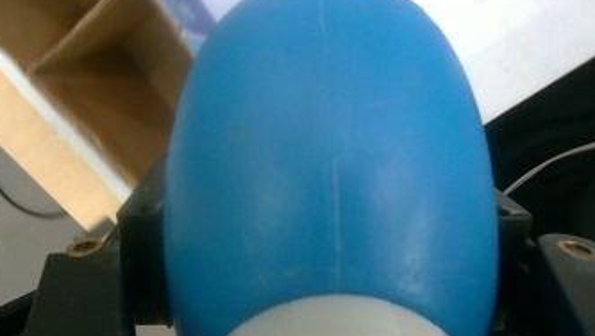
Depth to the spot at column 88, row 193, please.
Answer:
It's about 18.2 in away.
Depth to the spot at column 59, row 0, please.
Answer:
It's about 12.7 in away.
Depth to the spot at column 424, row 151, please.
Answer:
It's about 2.6 in away.
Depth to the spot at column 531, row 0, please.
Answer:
It's about 15.1 in away.
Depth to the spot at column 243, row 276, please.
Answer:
It's about 2.5 in away.
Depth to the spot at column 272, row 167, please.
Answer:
It's about 2.5 in away.
